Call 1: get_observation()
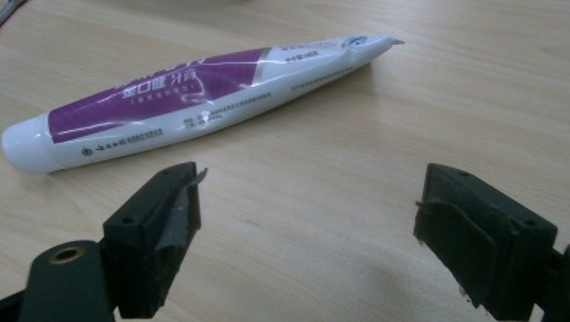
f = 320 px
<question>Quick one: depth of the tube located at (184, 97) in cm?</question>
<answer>The camera is 15.4 cm from the tube located at (184, 97).</answer>
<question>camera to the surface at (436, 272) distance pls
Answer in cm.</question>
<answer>I'd estimate 12.5 cm.</answer>
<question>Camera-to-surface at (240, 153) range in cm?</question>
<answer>16.3 cm from the camera.</answer>
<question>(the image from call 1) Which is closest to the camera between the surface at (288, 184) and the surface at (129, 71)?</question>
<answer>That would be the surface at (288, 184).</answer>
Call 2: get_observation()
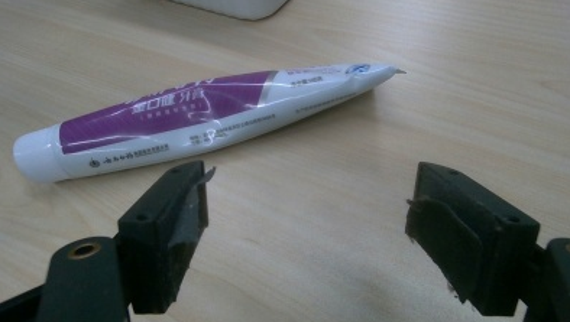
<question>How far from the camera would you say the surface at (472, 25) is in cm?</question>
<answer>I'd say 22.4 cm.</answer>
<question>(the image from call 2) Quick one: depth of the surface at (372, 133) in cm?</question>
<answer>The camera is 17.5 cm from the surface at (372, 133).</answer>
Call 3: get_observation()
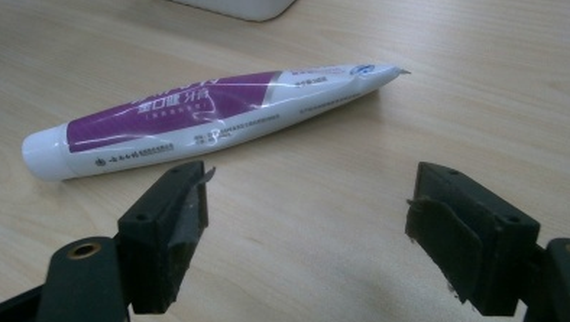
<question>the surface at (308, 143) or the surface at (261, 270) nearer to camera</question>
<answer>The surface at (261, 270), it seems.</answer>
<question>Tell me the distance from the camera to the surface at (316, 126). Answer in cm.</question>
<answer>Around 18.1 cm.</answer>
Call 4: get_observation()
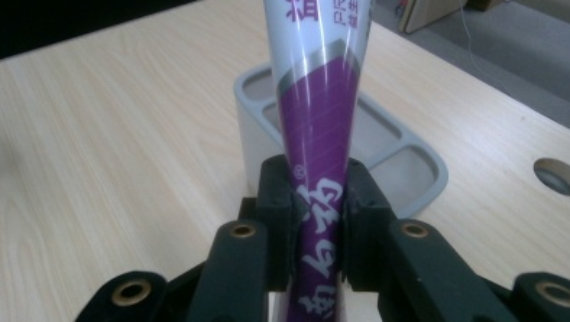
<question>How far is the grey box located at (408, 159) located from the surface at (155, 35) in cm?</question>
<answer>Best guess: 41.6 cm.</answer>
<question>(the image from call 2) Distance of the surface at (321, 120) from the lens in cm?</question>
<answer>The depth is 18.3 cm.</answer>
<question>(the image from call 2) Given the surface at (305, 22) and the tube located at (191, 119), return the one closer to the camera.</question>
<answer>The tube located at (191, 119) is closer to the camera.</answer>
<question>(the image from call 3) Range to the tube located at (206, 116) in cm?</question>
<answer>It's 16.0 cm away.</answer>
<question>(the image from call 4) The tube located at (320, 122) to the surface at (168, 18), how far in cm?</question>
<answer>Just about 50.1 cm.</answer>
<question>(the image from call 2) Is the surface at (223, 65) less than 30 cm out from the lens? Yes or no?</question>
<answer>Yes</answer>
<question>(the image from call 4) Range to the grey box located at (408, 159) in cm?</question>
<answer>The depth is 19.8 cm.</answer>
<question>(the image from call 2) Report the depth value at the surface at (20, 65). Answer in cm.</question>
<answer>It's 23.5 cm away.</answer>
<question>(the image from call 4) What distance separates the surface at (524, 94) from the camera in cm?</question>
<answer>144.4 cm from the camera.</answer>
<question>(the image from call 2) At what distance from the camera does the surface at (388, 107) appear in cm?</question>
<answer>Looks like 18.5 cm.</answer>
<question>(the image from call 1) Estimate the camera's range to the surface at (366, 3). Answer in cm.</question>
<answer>Somewhere near 21.9 cm.</answer>
